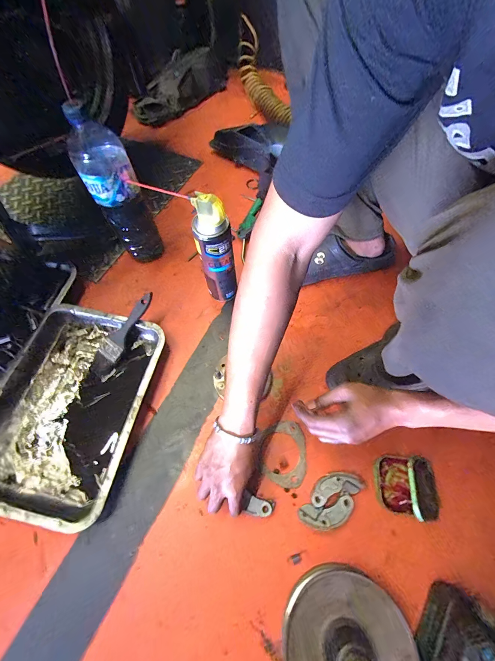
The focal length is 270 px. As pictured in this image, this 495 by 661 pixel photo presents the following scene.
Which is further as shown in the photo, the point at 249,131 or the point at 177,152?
the point at 177,152

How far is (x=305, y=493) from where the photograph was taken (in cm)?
44.7

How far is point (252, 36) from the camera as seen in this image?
3.166ft

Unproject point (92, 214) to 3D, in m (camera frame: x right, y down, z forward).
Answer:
(-0.421, -0.314, 0.730)

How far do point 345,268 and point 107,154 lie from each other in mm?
522

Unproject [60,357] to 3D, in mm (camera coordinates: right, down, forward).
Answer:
(-369, 54, 533)

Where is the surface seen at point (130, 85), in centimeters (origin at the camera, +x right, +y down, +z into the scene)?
(-38.5, -80.4, 87.2)

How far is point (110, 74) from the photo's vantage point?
0.738m

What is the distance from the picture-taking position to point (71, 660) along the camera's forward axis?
1.188 ft

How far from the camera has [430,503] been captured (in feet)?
1.264

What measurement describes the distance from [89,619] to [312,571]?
319mm

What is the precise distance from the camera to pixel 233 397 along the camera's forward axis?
0.369 meters

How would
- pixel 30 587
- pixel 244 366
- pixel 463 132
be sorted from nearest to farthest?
pixel 463 132
pixel 244 366
pixel 30 587

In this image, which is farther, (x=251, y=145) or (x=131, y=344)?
(x=251, y=145)

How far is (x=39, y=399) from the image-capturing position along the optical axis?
1.624 ft

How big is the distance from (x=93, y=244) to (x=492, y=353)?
0.781m

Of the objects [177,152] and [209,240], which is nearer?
[209,240]

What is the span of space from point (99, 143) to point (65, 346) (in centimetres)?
38.0

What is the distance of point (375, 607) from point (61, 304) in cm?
71.8

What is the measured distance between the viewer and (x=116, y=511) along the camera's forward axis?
1.449 feet

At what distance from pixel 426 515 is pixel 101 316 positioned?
2.077ft

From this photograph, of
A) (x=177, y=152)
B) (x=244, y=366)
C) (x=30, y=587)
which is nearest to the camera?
(x=244, y=366)

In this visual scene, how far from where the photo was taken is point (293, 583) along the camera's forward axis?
0.395 metres
